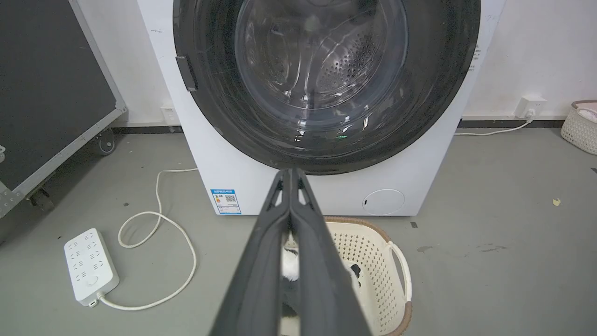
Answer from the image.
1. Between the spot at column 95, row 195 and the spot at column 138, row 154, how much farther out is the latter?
201 mm
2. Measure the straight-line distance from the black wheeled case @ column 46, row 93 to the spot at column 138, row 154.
399 mm
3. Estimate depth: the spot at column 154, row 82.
1040 mm
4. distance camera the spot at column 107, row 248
670 mm
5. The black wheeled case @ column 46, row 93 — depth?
741 mm
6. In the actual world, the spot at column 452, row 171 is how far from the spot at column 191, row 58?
927 mm
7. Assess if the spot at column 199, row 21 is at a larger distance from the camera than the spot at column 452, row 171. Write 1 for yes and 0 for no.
0
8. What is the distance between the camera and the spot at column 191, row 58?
394 mm
